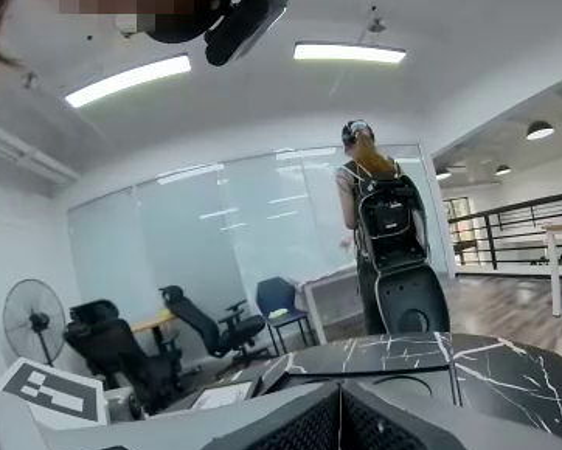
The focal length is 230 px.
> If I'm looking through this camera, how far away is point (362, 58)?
2.18 metres
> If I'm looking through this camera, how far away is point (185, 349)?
2.55 metres
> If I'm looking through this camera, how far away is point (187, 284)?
2.85 metres
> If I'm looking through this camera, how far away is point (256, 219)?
3.05 metres
